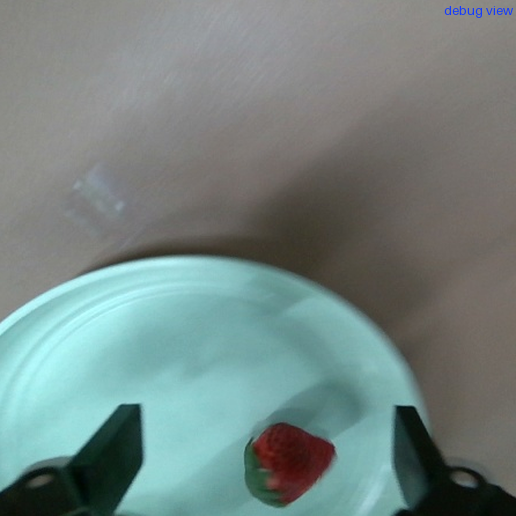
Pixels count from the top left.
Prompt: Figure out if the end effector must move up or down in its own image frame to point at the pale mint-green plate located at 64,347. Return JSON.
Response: {"estimate": "up"}

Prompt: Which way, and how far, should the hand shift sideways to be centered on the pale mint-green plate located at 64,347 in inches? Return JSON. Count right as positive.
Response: {"right_in": -3.2}

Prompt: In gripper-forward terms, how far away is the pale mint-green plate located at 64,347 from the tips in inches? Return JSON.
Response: {"estimate_in": 0.5}

